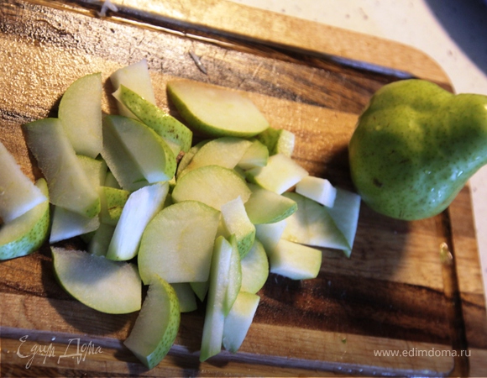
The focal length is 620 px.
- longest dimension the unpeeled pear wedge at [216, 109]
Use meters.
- 0.055 m
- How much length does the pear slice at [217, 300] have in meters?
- 0.057 m
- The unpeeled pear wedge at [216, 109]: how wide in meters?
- 0.026 m
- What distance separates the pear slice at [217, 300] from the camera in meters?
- 0.291 m
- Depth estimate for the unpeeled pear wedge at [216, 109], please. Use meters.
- 0.323 m
